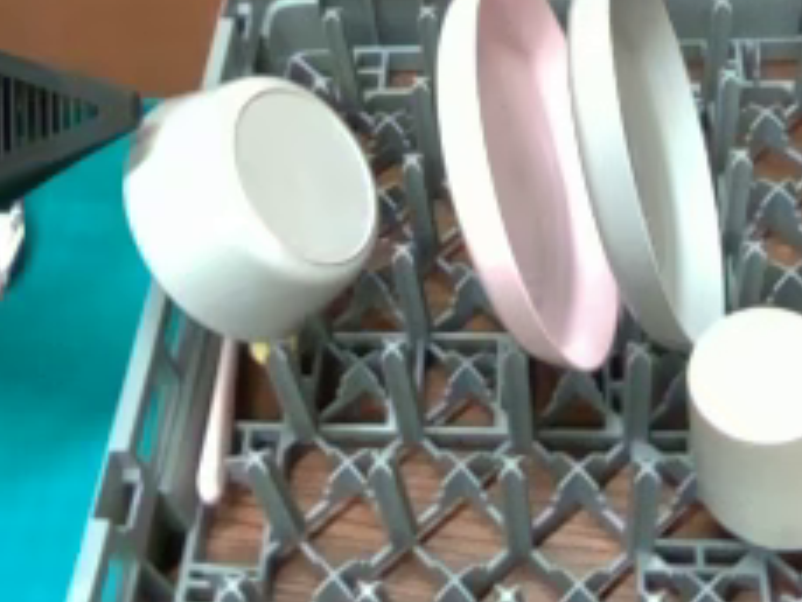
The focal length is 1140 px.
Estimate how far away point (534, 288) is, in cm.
44.4
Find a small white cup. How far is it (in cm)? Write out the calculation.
Location: (250, 190)
Edge pixels: (214, 89), (294, 328)
Size in the image = sqrt((294 - 214)^2 + (328 - 89)^2) = 252 px
Real size ≈ 10.4 cm
Distance = focal length * real size / size in the image = 1140 * 10.4 / 252 = 47.0 cm
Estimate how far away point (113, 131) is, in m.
0.454
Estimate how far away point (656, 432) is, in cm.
52.2
